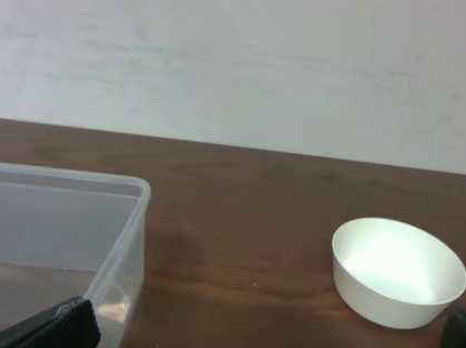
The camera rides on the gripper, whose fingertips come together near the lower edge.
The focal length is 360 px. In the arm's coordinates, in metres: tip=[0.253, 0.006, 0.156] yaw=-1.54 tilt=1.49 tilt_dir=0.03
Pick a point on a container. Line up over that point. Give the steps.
Container: at (399, 271)
Where the gripper would land: below the image
Gap right in the image ≈ 0.146 m
Gap up in the image ≈ 0.224 m
Image right, in the arm's axes = (cos(yaw), sin(yaw)) = (cos(-1.54), sin(-1.54)) = (0.031, -1.000)
Image up, in the arm's axes = (-sin(yaw), cos(yaw)) = (1.000, 0.031)
Move = gap right × image right + gap up × image up = 0.146 × (0.031, -1.000) + 0.224 × (1.000, 0.031) = (0.229, -0.139) m
Target = tip + move = (0.253, 0.006) + (0.229, -0.139) = (0.482, -0.133) m
Length of the move = √(0.229² + (-0.139)²) = 0.268 m
Lined up already (within 0.02 m)? 0.268 ≥ 0.02, so no
